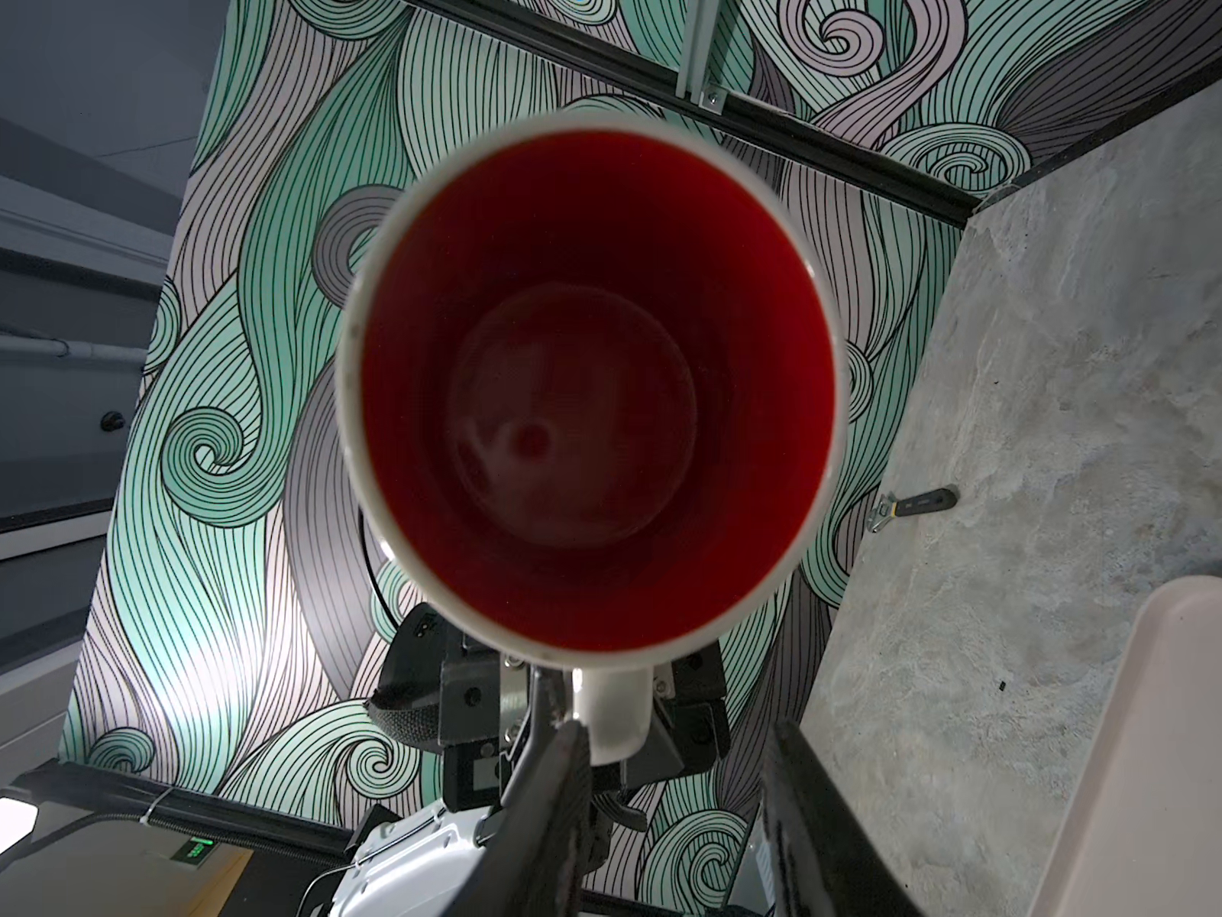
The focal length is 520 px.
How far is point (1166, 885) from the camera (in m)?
0.265
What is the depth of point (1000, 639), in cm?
41.7
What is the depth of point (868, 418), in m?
0.721
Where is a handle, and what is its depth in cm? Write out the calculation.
Pixel: (609, 692)
Endpoints: (573, 717), (650, 716)
Size in pixels = √((650 - 573)² + (717 - 716)²) = 77 px
Actual size ≈ 1.6 cm
Distance from the camera = focal length × actual size / size in pixels = 520 × 1.6 / 77 = 10.8 cm
